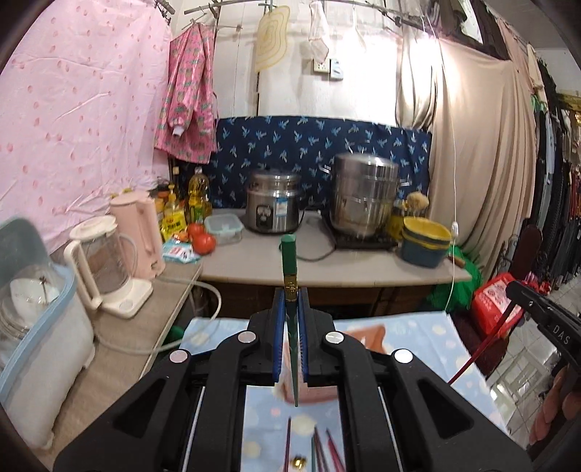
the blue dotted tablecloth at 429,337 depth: 484 millimeters.
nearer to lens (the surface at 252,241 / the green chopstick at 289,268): The green chopstick at 289,268.
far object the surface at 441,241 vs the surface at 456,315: The surface at 456,315.
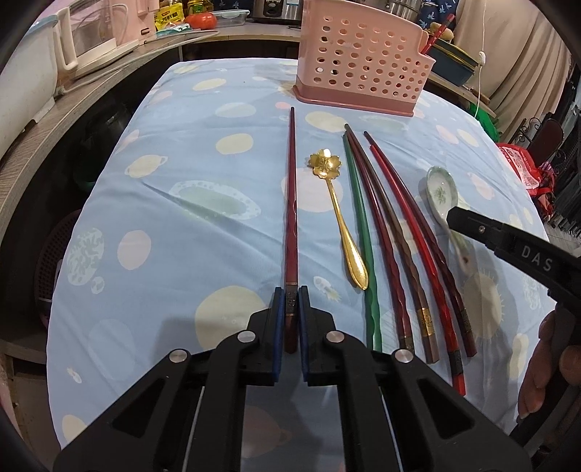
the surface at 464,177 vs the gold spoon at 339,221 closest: The gold spoon at 339,221.
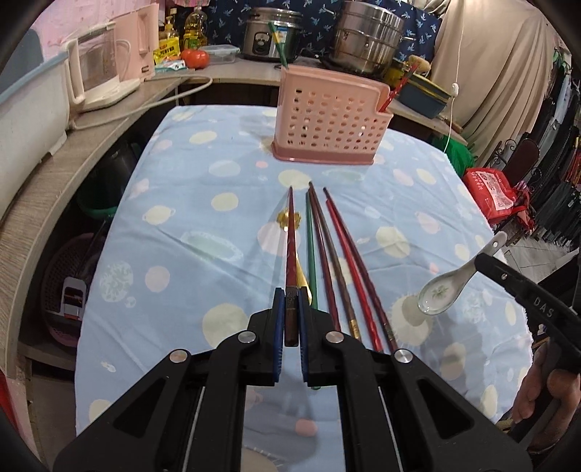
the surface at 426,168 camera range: 429 millimeters.
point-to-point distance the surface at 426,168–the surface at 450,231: 188 millimeters.
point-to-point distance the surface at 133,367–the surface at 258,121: 465 millimeters.
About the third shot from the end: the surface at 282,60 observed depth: 967 millimeters.
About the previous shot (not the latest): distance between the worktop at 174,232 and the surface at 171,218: 12 millimeters.
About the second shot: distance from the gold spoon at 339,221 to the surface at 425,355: 114 millimeters.
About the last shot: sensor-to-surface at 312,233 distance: 266 millimeters.
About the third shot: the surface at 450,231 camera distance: 315 millimeters.
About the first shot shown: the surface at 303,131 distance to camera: 1040 millimeters.
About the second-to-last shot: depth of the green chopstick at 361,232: 154 millimeters.
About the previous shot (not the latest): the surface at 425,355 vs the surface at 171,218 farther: The surface at 171,218.
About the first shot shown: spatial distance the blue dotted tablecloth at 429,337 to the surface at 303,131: 1029 millimeters.
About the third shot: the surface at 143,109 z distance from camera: 294 millimeters.
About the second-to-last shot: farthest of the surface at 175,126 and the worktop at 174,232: The surface at 175,126.
